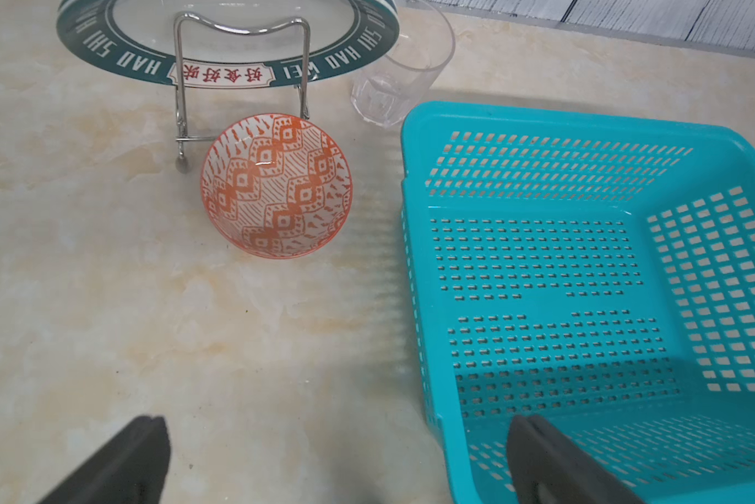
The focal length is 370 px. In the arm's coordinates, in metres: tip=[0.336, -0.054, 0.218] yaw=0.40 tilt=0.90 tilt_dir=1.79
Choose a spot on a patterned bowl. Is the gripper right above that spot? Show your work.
Patterned bowl: at (276, 174)
Spot straight below the gripper: (269, 401)
Error right in the image ~ -0.004 m
Error up in the image ~ 0.172 m
Image right, in the arm's axes = (cos(yaw), sin(yaw)) = (cos(0.40), sin(0.40)) = (0.921, 0.389)
Image up, in the arm's axes = (-sin(yaw), cos(yaw)) = (-0.389, 0.921)
Move = error right * image right + error up * image up = -0.004 * (0.921, 0.389) + 0.172 * (-0.389, 0.921) = (-0.071, 0.157) m
Target = tip + move = (0.336, -0.054) + (-0.071, 0.157) = (0.265, 0.103) m
Distance to move = sqrt((-0.071)**2 + 0.157**2) = 0.172 m
Lined up (within 0.02 m)? 0.172 >= 0.02, so no
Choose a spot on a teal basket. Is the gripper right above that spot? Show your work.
Teal basket: at (624, 303)
Spot straight below the gripper: (269, 401)
Error right in the image ~ 0.350 m
Error up in the image ~ 0.080 m
Image right, in the arm's axes = (cos(yaw), sin(yaw)) = (cos(0.40), sin(0.40)) = (0.921, 0.389)
Image up, in the arm's axes = (-sin(yaw), cos(yaw)) = (-0.389, 0.921)
Move = error right * image right + error up * image up = 0.350 * (0.921, 0.389) + 0.080 * (-0.389, 0.921) = (0.291, 0.210) m
Target = tip + move = (0.336, -0.054) + (0.291, 0.210) = (0.627, 0.156) m
Distance to move = sqrt(0.291**2 + 0.210**2) = 0.359 m
Lined up (within 0.02 m)? 0.359 >= 0.02, so no
